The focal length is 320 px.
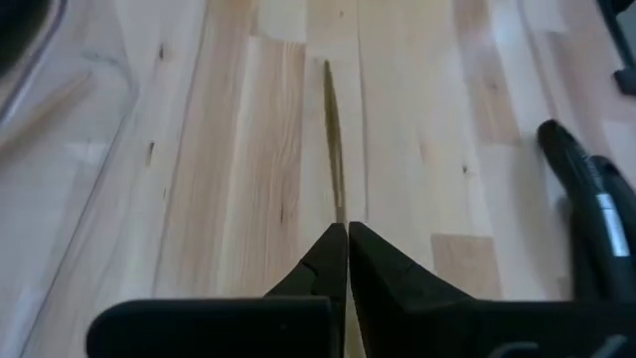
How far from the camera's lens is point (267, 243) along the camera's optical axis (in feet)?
0.661

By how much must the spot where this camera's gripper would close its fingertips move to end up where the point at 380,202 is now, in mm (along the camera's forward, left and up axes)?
(116, -32, 5)

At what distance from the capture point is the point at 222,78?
0.801 ft

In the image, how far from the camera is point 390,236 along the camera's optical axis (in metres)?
0.217

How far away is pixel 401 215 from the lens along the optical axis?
0.225 metres

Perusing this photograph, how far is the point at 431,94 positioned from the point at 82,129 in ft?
0.860

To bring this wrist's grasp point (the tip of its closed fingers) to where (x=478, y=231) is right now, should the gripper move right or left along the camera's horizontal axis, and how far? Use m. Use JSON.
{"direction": "right", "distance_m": 0.104}

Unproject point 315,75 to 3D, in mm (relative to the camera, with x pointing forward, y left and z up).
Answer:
(261, 4, 87)

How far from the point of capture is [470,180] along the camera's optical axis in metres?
0.246

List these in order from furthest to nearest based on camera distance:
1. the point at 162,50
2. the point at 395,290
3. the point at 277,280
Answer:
the point at 162,50
the point at 277,280
the point at 395,290

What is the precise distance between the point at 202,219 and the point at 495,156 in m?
0.228

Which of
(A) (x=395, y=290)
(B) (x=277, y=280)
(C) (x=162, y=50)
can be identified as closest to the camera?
(A) (x=395, y=290)

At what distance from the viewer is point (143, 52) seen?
0.788 feet

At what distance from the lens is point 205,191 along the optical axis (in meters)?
0.207

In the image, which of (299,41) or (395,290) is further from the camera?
(299,41)

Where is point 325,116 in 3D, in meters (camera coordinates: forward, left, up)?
(0.246, -0.004, 0.050)

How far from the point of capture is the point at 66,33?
0.232m

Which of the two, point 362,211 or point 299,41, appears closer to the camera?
point 362,211

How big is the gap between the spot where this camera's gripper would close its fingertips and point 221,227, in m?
0.116

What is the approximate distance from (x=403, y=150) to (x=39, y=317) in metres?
0.244

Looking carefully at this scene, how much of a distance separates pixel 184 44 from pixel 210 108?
0.064 metres

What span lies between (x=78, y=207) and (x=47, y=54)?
0.390ft

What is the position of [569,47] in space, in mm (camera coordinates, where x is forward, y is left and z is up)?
(337, -264, 142)

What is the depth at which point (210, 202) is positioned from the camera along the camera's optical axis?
20.5 centimetres

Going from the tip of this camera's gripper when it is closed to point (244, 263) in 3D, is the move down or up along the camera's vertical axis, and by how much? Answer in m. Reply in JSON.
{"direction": "down", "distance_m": 0.030}

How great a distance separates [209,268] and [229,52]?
168 millimetres

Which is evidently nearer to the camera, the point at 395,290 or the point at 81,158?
the point at 395,290
